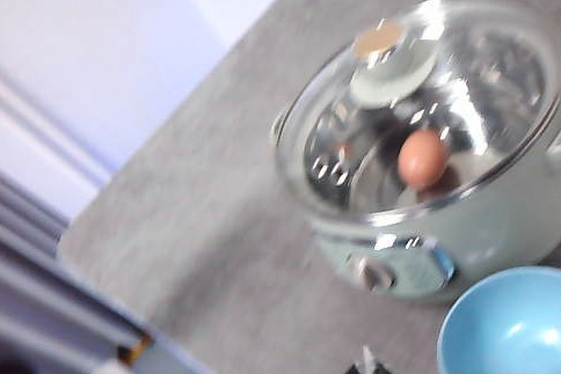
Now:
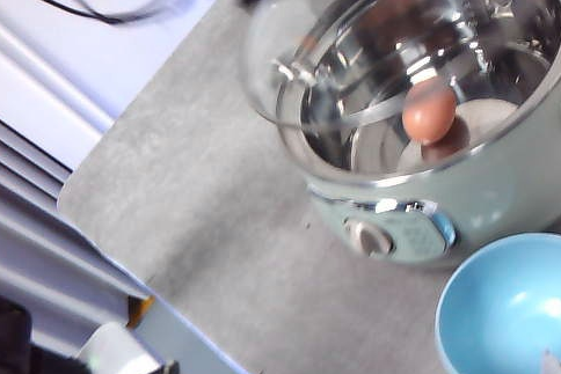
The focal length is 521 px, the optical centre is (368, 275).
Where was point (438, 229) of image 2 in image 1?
[438, 264]
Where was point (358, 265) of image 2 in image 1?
[359, 302]
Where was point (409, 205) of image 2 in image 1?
[411, 240]
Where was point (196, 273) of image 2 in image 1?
[197, 315]
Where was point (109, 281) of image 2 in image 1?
[95, 333]
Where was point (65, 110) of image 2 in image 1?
[61, 164]
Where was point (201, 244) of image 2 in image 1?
[202, 287]
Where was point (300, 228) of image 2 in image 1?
[301, 268]
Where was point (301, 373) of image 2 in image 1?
out of view
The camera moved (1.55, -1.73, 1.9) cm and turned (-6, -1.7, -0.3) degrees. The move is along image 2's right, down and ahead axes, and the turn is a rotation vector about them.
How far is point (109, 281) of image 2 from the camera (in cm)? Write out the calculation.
Match in image 1: (95, 333)
Lens distortion: small
With the camera's turn undone = (95, 333) rotated by (6, 1.7, 0.3) degrees = (116, 276)
Parallax in x = 116 - 109 = 7 px, too small to triangulate
Depth: about 172.1 cm
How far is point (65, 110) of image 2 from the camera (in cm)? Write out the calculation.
Match in image 1: (61, 164)
Lens distortion: small
With the camera's turn undone = (61, 164) rotated by (6, 1.7, 0.3) degrees = (74, 106)
Parallax in x = 74 - 65 = 9 px, too small to triangulate
Depth: about 139.9 cm
